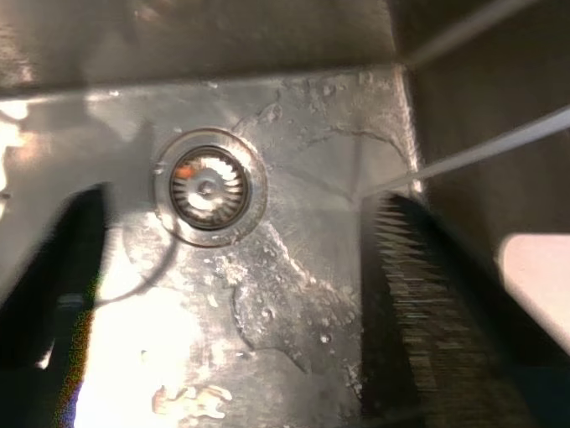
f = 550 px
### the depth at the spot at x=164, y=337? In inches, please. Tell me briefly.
About 19.2 in.

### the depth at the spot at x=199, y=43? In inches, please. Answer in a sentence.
The spot at x=199, y=43 sits about 16.7 in away.

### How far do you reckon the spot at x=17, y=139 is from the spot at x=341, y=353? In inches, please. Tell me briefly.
Roughly 14.3 in in a straight line.

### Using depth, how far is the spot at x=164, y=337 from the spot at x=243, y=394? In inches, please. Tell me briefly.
Around 3.7 in.

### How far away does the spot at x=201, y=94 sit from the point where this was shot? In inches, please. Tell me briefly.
20.3 in or so.

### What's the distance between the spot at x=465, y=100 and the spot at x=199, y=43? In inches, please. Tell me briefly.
Looks like 9.2 in.

